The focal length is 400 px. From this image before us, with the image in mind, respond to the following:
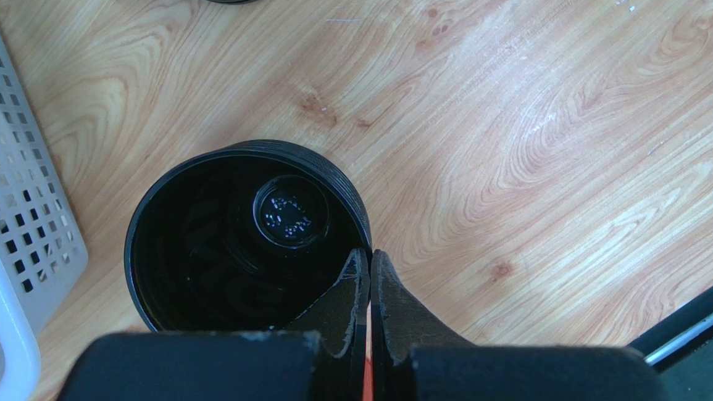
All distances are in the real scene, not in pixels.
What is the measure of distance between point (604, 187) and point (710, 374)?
0.604 ft

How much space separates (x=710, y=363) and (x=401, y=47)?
0.337m

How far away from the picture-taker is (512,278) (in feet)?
0.930

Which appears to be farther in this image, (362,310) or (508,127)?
(508,127)

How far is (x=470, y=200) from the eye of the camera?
10.65 inches

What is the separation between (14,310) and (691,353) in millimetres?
432

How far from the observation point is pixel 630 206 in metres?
0.270

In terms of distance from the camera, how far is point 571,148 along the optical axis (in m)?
0.262

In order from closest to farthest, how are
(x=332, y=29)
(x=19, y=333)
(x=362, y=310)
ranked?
(x=362, y=310) < (x=19, y=333) < (x=332, y=29)

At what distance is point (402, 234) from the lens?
0.277m

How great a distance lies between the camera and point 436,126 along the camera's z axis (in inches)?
10.23

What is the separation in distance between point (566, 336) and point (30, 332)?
0.329 metres

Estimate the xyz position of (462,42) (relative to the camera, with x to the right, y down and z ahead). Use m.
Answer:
(0.065, -0.098, 0.248)

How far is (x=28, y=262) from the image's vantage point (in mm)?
209

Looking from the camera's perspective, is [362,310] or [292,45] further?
[292,45]

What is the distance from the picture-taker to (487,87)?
0.254 m

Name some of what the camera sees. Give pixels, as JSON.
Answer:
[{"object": "takeout coffee", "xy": [241, 250]}]

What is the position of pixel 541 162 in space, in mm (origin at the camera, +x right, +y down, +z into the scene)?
(124, -25, 264)
